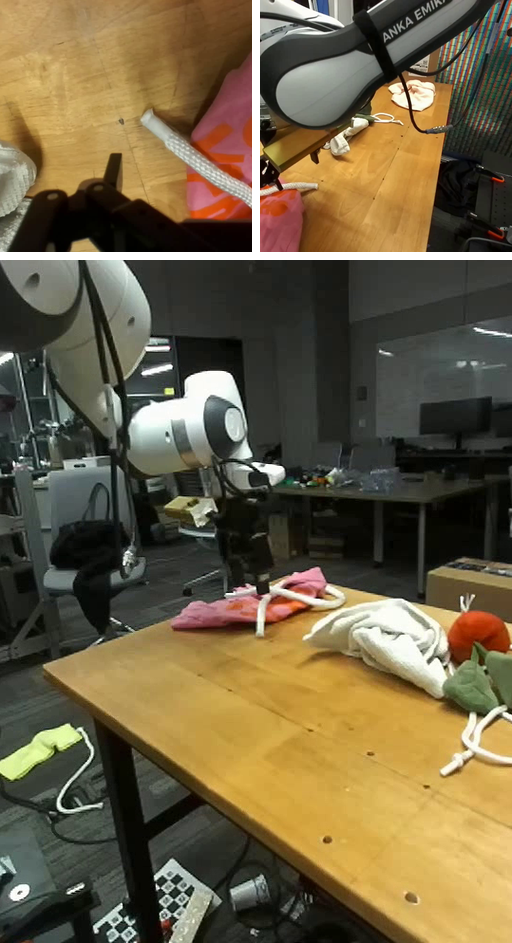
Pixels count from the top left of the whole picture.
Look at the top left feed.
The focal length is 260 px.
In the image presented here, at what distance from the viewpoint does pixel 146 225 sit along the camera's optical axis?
84 millimetres

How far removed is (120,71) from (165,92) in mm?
42

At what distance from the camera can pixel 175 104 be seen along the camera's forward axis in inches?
8.89

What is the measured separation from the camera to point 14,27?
0.215 metres

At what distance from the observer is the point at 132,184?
26.7 cm

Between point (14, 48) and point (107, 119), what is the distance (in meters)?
0.098

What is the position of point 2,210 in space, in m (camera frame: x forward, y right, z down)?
(0.242, -0.112, 0.076)

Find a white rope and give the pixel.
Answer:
[216, 175]

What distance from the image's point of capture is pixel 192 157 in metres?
0.213

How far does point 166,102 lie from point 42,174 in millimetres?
149

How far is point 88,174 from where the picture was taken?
26.8 centimetres

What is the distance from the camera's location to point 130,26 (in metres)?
0.203

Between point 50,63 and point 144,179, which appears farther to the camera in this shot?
point 144,179

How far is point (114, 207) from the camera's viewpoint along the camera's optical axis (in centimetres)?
10.0

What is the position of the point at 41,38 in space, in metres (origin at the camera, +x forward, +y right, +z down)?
(0.216, -0.069, -0.072)

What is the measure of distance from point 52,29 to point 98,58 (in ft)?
0.138

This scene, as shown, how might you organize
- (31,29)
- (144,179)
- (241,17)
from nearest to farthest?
(241,17), (31,29), (144,179)

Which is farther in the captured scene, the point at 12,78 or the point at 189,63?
the point at 12,78
